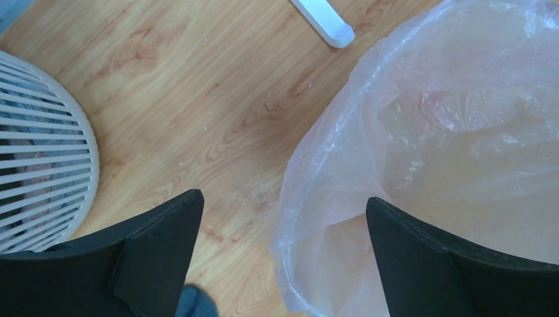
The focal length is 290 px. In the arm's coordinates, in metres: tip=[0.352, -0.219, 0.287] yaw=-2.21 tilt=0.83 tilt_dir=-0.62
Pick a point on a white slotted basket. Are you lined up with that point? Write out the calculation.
White slotted basket: at (49, 156)
Going straight down, the gripper lands at: (288, 165)
Error right in the image ≈ -0.252 m
Error up in the image ≈ 0.010 m
Image right, in the arm's axes = (cos(yaw), sin(yaw)) = (cos(-2.21), sin(-2.21)) = (-0.597, -0.803)
Image up, in the arm's axes = (-sin(yaw), cos(yaw)) = (0.803, -0.597)
Move = error right × image right + error up × image up = -0.252 × (-0.597, -0.803) + 0.010 × (0.803, -0.597) = (0.158, 0.196) m
Goal = tip + move = (0.352, -0.219) + (0.158, 0.196) = (0.510, -0.023) m
Distance to move = √(0.158² + 0.196²) = 0.252 m
Lined up (within 0.02 m)? 0.252 ≥ 0.02, so no
